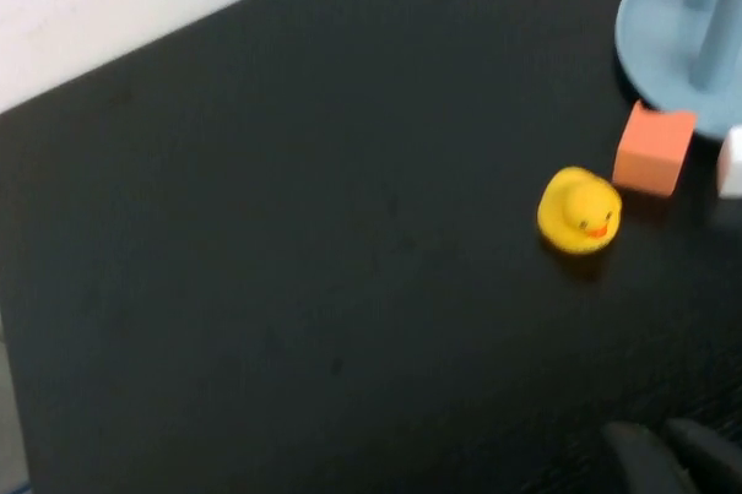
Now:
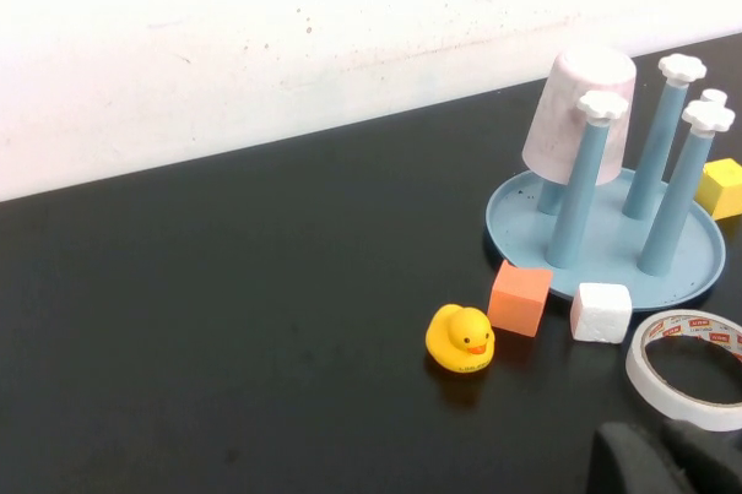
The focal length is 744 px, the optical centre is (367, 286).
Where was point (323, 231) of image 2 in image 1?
[419, 72]
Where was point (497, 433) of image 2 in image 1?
[618, 327]
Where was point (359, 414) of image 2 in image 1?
[465, 313]
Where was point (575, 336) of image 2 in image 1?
[722, 194]
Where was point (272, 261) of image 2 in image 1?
[365, 122]
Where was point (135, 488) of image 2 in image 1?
[250, 404]
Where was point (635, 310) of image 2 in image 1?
out of view
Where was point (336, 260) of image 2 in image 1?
[436, 113]
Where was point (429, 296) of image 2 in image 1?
[544, 151]
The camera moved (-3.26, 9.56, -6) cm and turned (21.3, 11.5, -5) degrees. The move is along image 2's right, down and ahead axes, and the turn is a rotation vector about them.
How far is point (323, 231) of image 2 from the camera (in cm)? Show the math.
Same point in image 1: (419, 72)
Lens distortion: small
With the camera's turn undone = (419, 72) rotated by (-21.3, -11.5, 5) degrees = (274, 353)
Parallax in y = 353 - 231 = 122 px
Pixels from centre = 353 - 286 = 67 px
Depth = (focal length · move down - pixels from centre · move ahead) / parallax = (744 · 9.56 - 67 · (-6)) / 122 = (7112.64 - (-402)) / 122 = 7514.64 / 122 = 61.6 cm
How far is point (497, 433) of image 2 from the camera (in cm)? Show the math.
Same point in image 1: (618, 327)
Lens distortion: small
With the camera's turn undone = (618, 327) rotated by (-21.3, -11.5, 5) degrees = (458, 633)
Parallax in y = 633 - 433 = 200 px
Pixels from centre = 633 - 286 = 347 px
Depth = (focal length · move down - pixels from centre · move ahead) / parallax = (744 · 9.56 - 347 · (-6)) / 200 = (7112.64 - (-2082)) / 200 = 9194.64 / 200 = 46.0 cm
